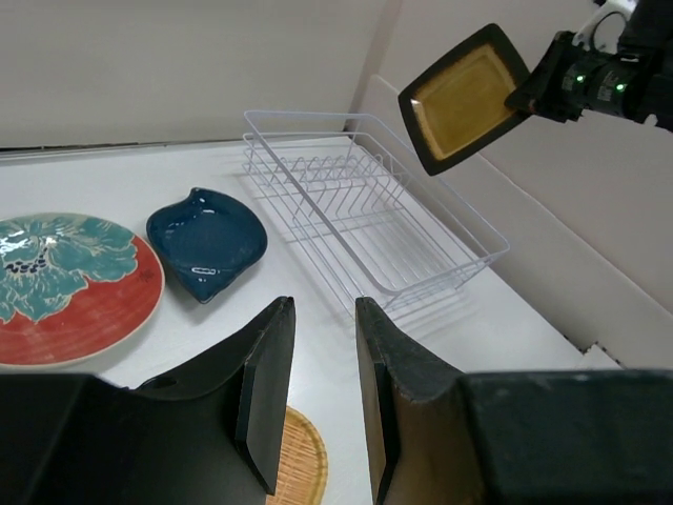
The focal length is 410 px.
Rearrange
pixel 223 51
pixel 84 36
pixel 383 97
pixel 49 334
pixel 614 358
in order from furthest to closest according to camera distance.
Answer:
pixel 383 97 > pixel 614 358 > pixel 223 51 > pixel 84 36 > pixel 49 334

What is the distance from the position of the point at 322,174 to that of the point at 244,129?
7.31 inches

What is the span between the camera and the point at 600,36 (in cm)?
47.8

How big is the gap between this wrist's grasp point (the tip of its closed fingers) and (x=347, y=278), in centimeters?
50.3

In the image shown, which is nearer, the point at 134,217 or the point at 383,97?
the point at 134,217

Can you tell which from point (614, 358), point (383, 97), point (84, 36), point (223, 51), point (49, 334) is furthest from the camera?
point (383, 97)

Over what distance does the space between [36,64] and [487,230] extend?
80.8cm

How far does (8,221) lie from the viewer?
468 mm

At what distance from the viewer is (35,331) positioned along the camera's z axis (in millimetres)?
407

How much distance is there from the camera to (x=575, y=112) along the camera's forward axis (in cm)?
52.8

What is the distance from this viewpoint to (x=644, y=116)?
41.2 centimetres

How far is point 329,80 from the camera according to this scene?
35.73 inches

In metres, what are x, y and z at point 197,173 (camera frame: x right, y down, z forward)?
(-0.241, -0.145, 0.696)

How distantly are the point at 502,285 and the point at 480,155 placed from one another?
0.877 ft

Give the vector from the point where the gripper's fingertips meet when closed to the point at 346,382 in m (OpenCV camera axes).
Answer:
(0.015, 0.139, 0.367)

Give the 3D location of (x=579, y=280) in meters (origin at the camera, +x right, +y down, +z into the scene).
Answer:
(0.448, 0.041, 0.761)

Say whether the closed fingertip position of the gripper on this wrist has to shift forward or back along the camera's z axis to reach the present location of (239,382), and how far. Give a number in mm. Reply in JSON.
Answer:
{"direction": "back", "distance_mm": 74}

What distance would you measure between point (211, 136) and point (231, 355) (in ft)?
2.600

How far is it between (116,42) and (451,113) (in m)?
0.507

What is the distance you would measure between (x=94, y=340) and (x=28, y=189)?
268mm

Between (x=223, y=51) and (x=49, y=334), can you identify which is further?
(x=223, y=51)

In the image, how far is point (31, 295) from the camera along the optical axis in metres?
0.433

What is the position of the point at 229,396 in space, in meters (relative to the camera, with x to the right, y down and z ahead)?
(-0.017, 0.021, 0.064)

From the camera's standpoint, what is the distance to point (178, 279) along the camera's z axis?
0.530 m

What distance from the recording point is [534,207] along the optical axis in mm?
784

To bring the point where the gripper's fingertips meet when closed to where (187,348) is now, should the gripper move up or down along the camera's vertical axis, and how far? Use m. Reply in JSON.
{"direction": "down", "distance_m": 0.087}

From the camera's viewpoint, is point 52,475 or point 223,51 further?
point 223,51
